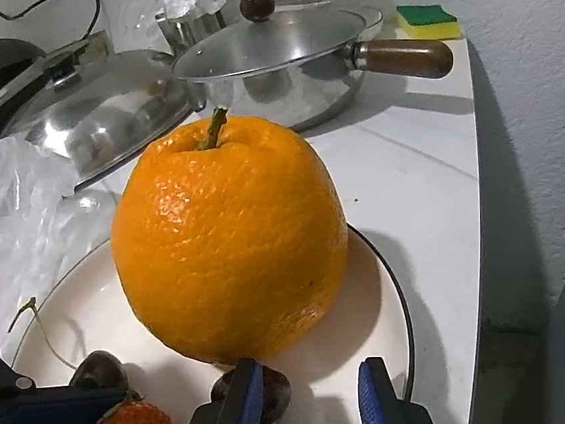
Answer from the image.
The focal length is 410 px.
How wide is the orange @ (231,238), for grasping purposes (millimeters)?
81 mm.
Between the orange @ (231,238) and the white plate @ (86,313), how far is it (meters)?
0.133 m.
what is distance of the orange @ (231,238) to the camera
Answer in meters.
0.118 m.
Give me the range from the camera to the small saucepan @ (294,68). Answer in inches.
10.3 in.
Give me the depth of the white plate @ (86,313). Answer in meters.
0.200 m.
